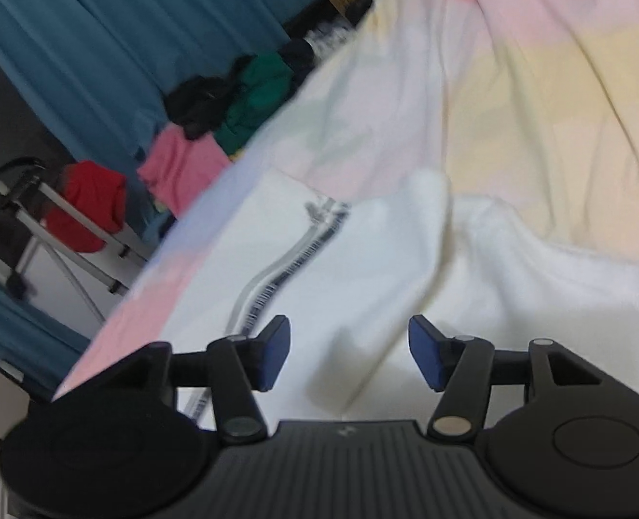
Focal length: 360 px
In the real scene, point (x=384, y=10) and point (x=230, y=127) are separated by 0.66 metres, point to point.
Of point (x=236, y=75) and point (x=244, y=25), the camera is farther from point (x=244, y=25).
The depth at point (x=334, y=170) is 0.35 metres.
Point (x=384, y=10) sits 0.46 metres from the camera.
